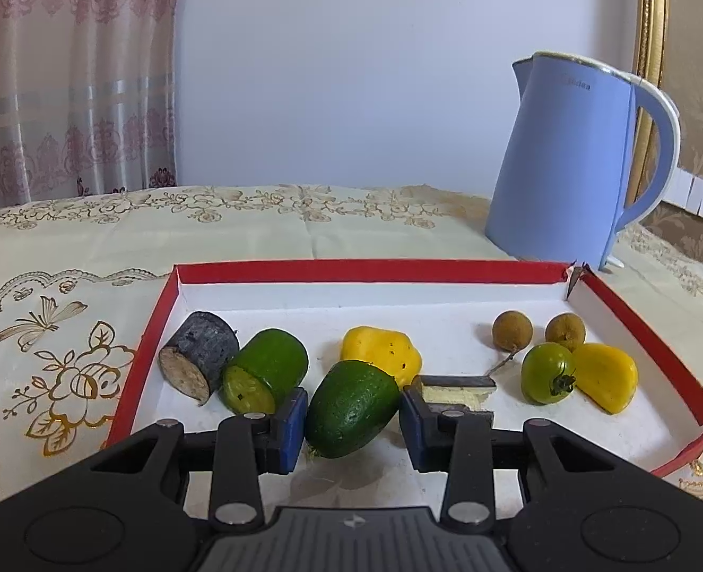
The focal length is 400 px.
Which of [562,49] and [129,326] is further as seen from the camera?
[562,49]

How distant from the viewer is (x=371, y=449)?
0.172 m

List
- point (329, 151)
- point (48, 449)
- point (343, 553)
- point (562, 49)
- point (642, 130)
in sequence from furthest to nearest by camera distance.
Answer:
point (329, 151)
point (562, 49)
point (642, 130)
point (48, 449)
point (343, 553)

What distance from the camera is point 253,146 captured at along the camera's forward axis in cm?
108.0

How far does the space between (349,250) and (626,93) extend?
0.337m

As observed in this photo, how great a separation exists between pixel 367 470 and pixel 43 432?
0.166m

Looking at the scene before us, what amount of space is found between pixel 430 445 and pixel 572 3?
104.0cm

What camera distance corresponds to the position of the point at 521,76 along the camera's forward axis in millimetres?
373

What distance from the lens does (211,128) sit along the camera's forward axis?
107.9 cm

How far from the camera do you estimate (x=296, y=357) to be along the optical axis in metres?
0.187

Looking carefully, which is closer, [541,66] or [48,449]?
[48,449]

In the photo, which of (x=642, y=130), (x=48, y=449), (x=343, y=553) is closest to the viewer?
(x=343, y=553)

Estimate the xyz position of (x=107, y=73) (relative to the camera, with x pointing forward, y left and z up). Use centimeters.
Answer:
(81.9, 66.4, 58.7)

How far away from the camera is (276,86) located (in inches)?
38.64

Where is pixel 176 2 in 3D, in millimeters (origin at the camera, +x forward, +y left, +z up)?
(887, 525, 862)

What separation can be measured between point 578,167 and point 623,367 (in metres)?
0.235

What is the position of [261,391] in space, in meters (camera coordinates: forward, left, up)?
(0.167, 0.040, -0.046)

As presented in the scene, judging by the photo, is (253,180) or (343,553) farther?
(253,180)

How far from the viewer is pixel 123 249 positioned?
0.326m

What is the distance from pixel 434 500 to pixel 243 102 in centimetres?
112.3

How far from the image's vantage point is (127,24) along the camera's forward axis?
0.786m

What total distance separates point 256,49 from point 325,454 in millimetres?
1106

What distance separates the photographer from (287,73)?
3.143 ft
